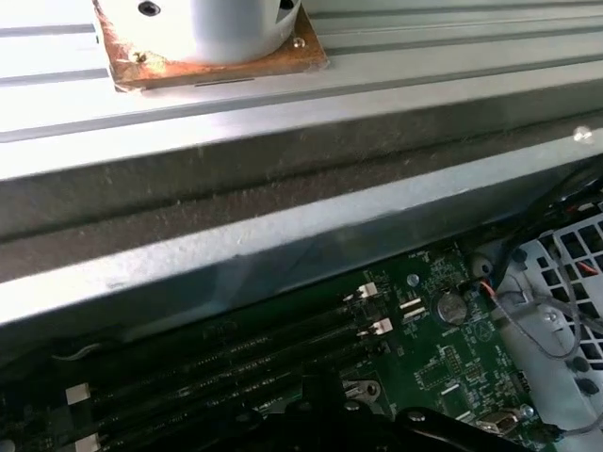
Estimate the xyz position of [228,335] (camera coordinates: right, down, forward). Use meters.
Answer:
(-0.038, 0.054, 0.191)

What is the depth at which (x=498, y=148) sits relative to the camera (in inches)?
2.98

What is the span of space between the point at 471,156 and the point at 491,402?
200mm

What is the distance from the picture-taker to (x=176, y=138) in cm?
24.7

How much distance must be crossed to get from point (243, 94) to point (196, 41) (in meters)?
0.046

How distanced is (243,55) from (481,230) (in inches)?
8.01

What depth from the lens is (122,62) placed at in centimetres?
24.6

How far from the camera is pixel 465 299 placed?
0.774 ft

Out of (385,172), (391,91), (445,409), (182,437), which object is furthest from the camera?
(391,91)

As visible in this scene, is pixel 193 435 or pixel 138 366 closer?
pixel 193 435

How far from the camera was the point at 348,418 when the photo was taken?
0.103 metres

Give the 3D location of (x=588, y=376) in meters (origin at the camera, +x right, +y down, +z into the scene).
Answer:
(0.195, 0.099, 0.251)

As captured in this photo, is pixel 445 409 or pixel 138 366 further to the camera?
pixel 445 409

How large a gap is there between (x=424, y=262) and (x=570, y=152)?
16.1 cm

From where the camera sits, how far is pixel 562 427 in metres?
0.239

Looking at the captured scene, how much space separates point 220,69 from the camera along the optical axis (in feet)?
0.863

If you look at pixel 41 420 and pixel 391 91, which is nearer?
pixel 41 420

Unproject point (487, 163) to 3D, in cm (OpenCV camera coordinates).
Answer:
(3.7, -1.3, 7.4)

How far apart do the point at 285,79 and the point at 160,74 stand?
9.1cm

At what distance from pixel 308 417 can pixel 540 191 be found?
169 millimetres

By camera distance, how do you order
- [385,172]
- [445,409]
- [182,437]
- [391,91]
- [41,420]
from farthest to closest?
[391,91] → [445,409] → [41,420] → [182,437] → [385,172]

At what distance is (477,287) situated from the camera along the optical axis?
0.786ft

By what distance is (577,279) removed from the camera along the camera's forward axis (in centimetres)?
24.4
